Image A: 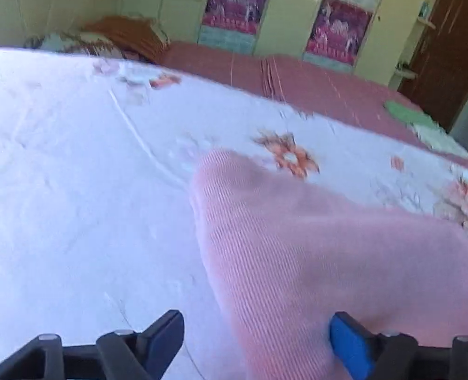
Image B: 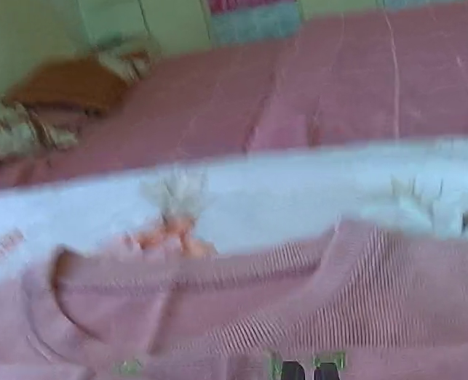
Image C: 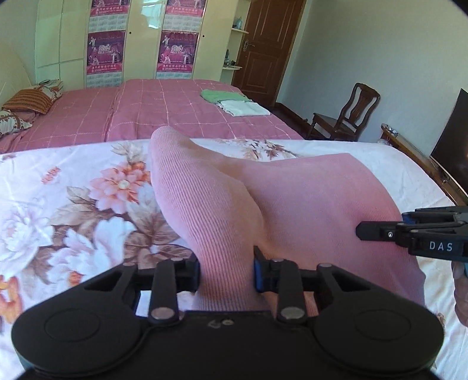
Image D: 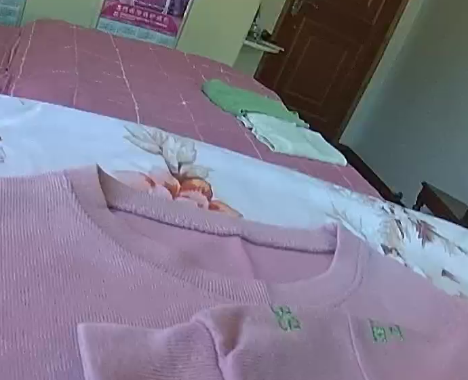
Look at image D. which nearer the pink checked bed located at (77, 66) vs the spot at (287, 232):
The spot at (287, 232).
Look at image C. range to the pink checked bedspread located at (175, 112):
106.4 cm.
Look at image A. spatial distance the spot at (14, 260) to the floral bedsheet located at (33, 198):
5.6 cm.
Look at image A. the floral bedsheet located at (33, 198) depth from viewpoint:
22.2 cm.
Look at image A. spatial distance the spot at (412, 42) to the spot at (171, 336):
321.9 cm.
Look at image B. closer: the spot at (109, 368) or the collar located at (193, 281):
The spot at (109, 368).
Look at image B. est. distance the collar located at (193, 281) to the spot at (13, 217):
19.6 cm.
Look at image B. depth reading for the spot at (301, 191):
31.2 cm.
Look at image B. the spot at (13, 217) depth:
39.2 cm.
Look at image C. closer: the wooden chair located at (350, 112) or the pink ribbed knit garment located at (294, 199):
The pink ribbed knit garment.
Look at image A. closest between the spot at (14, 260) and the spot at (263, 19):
The spot at (14, 260).
